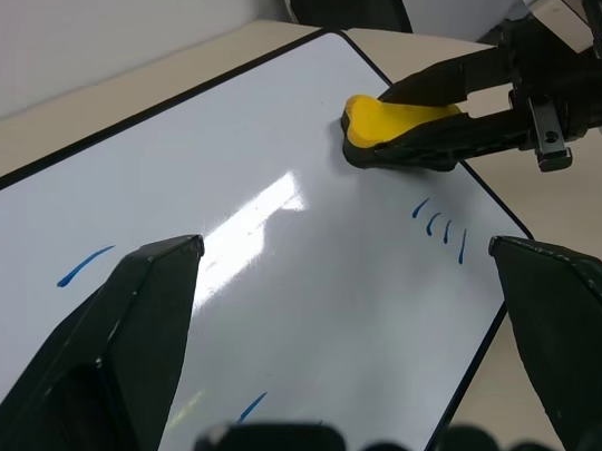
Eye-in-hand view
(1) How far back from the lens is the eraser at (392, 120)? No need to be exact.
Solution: About 22 centimetres
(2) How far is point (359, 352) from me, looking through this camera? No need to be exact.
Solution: About 20 centimetres
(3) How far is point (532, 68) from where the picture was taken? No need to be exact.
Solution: About 18 centimetres
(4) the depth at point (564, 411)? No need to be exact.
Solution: About 8 centimetres
